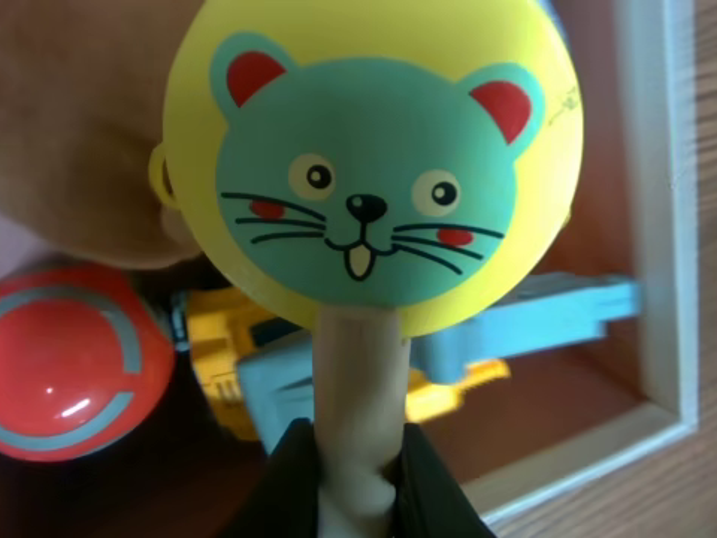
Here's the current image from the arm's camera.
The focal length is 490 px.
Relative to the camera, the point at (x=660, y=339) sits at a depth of 126 millimeters.
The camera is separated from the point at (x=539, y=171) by 65 millimeters.
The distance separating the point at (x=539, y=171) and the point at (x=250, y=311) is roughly 99 millimeters.
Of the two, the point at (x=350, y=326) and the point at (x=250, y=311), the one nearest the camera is the point at (x=350, y=326).
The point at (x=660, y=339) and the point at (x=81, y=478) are 196 millimeters apart.
